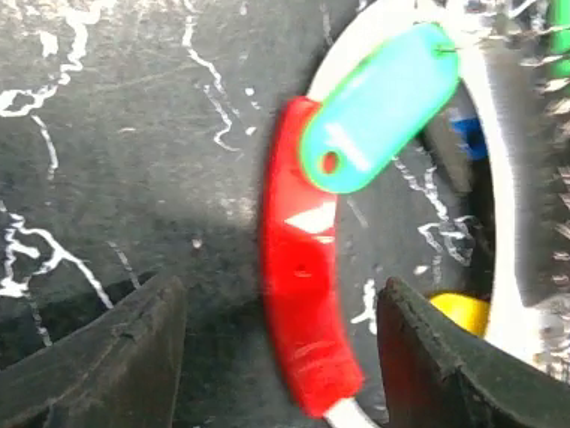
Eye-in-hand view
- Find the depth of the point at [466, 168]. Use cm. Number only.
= 18.5
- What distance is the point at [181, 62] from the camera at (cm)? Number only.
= 14.5
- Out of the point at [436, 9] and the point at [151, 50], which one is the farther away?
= point at [436, 9]
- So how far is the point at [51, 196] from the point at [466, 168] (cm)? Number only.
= 11.2
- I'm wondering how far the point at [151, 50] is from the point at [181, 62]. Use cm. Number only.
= 0.7
